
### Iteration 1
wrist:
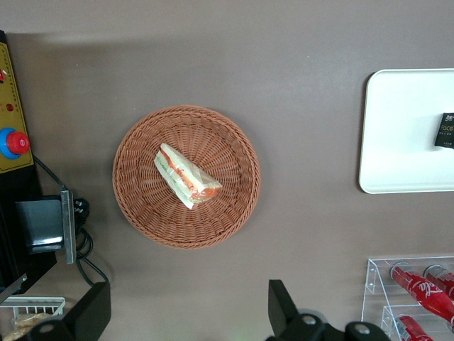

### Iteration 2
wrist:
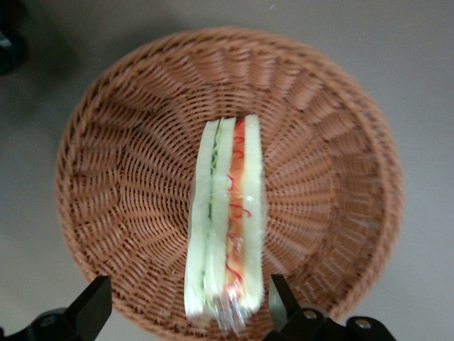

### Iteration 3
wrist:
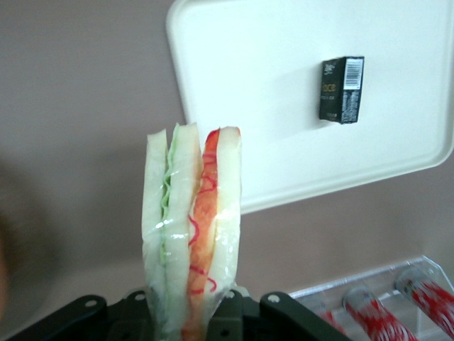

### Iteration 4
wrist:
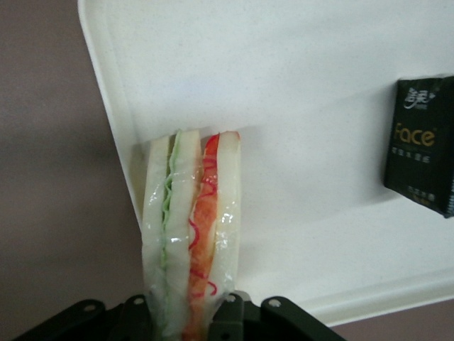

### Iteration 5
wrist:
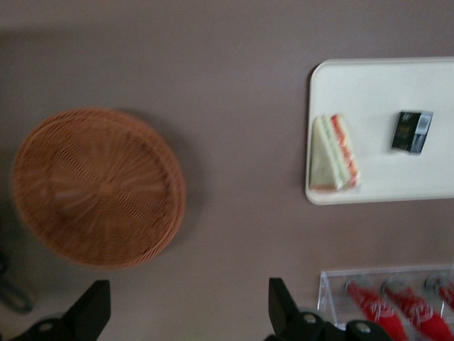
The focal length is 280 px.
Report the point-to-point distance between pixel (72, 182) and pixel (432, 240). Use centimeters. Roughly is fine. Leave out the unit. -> 76
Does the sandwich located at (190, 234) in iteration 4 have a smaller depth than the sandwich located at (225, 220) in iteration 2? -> yes
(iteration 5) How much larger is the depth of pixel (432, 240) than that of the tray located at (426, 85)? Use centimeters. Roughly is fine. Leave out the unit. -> 9
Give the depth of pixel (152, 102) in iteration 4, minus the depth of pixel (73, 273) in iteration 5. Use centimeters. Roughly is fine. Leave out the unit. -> -40
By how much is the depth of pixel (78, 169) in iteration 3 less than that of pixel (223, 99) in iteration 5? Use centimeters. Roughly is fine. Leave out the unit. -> 17
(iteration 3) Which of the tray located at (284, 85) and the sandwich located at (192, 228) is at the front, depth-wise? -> sandwich
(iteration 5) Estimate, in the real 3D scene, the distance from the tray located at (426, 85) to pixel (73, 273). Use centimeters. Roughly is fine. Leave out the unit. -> 79
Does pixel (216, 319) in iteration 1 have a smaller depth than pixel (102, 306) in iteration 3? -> no
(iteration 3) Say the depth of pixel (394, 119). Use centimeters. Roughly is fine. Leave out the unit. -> 39
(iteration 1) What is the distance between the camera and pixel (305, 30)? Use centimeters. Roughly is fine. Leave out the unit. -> 56
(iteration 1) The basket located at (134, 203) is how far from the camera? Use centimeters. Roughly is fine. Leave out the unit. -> 58
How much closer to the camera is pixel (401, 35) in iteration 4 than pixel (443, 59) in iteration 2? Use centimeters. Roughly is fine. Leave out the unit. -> 7
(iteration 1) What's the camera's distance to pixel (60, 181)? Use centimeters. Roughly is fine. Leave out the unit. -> 59
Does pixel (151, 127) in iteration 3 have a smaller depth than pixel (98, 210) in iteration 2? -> no
